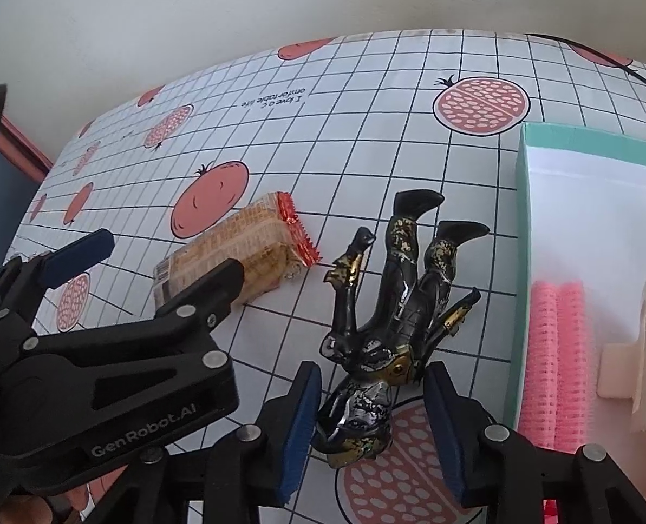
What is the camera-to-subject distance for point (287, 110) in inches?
9.27

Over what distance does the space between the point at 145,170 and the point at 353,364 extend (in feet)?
0.956

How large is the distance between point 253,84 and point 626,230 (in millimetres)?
317

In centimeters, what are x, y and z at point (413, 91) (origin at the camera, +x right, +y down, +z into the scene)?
(5.6, -11.6, 19.6)

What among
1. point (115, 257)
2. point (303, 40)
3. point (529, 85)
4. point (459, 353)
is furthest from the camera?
point (303, 40)

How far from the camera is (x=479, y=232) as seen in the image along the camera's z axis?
0.126m

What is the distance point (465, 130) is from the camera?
164 millimetres

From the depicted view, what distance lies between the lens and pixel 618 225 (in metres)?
0.106

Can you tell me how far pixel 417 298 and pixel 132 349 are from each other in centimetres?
9.5

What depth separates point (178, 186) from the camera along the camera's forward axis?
244 mm

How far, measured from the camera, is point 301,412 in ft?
0.285

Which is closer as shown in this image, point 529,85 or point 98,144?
point 529,85

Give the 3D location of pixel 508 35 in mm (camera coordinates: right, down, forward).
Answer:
(145, -196, 199)

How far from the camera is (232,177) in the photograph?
0.716ft

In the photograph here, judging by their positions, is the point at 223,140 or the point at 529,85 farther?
the point at 223,140

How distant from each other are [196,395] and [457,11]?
0.382m

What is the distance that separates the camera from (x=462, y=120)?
0.168m

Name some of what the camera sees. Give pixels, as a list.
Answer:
- teal box (522, 249)
